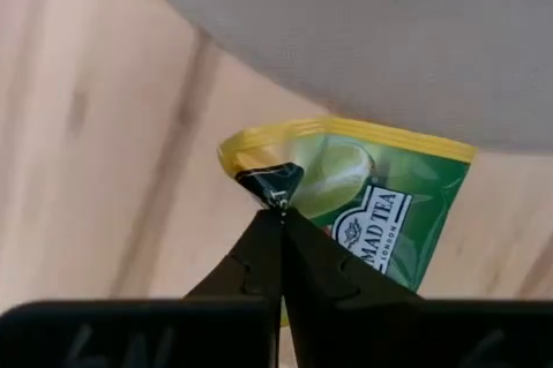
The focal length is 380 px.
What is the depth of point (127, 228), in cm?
15.2
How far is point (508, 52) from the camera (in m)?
0.122
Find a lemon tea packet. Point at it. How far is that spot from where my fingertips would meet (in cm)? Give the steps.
Where the fingertips would meet: pixel (280, 229), depth: about 11.0 cm
Lemon tea packet: pixel (370, 177), depth: about 10.4 cm
Forward = object depth - fingertip depth = 10.4 - 11.0 = -0.6 cm
Right of the fingertips: about 2.5 cm
Down from the fingertips: about -1.5 cm
Straight-line distance = sqrt(forward^2 + right^2 + down^2) = sqrt((-0.6)^2 + 2.5^2 + (-1.5)^2) = 3.0 cm
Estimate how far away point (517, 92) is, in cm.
12.4
